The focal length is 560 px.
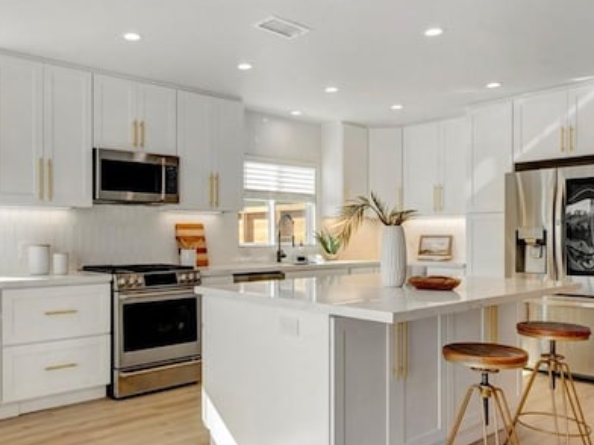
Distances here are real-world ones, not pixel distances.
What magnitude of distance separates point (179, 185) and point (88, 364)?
165cm

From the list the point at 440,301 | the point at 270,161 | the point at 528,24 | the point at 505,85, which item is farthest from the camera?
the point at 270,161

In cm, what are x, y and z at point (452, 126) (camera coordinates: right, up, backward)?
(165, 104, -632)

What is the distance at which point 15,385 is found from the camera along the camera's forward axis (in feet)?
11.4

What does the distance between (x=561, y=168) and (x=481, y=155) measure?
0.80m

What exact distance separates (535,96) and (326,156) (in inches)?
87.1

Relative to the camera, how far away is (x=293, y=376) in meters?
2.53

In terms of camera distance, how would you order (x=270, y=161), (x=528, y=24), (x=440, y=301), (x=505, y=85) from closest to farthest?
(x=440, y=301) → (x=528, y=24) → (x=505, y=85) → (x=270, y=161)

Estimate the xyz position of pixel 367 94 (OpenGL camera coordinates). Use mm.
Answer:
(620, 1151, -5193)

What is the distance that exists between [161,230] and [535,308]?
3271mm

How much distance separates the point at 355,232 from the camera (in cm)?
667

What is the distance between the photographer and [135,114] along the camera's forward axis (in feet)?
14.5

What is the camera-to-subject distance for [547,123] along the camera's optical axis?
512 cm

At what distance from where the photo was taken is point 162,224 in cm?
496

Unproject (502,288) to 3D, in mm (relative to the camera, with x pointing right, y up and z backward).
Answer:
(1042, -340, -3014)

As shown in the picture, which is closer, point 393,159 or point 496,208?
point 496,208

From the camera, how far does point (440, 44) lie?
3880 mm

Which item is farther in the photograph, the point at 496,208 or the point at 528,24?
the point at 496,208

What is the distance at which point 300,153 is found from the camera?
630cm

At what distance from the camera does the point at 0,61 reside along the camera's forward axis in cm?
369

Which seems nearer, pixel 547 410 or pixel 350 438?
pixel 350 438

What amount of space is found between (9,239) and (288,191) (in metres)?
3.03

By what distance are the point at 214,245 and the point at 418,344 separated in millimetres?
2949
